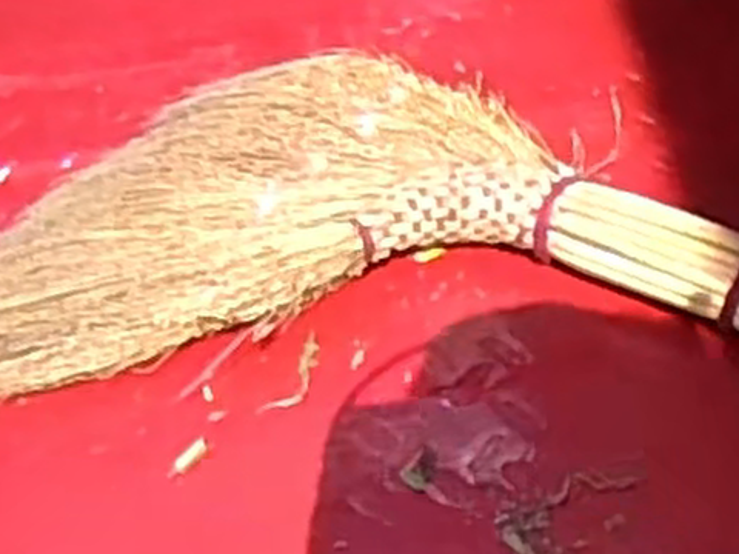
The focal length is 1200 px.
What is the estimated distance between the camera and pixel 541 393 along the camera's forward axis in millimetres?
658

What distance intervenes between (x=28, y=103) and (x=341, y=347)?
0.32m

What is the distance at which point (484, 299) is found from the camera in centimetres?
70.7

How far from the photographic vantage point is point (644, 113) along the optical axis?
2.588 ft

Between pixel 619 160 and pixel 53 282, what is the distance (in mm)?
353

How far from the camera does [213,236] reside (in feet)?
2.34

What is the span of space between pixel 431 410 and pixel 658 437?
123 mm

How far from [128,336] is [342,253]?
12.8 cm

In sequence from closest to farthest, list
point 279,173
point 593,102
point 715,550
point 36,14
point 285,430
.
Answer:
1. point 715,550
2. point 285,430
3. point 279,173
4. point 593,102
5. point 36,14

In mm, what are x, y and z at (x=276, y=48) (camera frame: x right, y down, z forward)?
(-67, -166, 878)

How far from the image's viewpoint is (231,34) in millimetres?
892

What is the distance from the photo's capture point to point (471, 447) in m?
0.64

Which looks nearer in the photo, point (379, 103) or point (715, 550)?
point (715, 550)

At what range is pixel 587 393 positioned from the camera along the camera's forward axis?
2.158ft

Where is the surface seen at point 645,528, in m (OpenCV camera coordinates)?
(0.140, 0.128, 0.604)

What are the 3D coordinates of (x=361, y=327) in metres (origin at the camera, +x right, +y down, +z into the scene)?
(-0.005, 0.029, 0.699)

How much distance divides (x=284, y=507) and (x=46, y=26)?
46.3cm

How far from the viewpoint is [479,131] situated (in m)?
0.74

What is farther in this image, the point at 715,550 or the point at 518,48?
the point at 518,48

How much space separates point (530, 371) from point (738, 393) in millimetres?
115

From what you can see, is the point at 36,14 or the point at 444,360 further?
the point at 36,14

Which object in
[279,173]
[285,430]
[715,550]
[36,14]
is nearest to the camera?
[715,550]

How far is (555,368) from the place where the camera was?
0.67 metres
